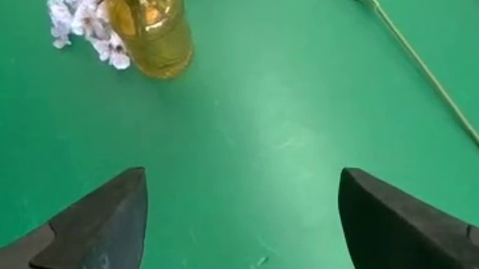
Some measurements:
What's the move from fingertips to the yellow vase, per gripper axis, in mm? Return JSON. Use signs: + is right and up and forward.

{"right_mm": -57, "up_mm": 2, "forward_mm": 254}

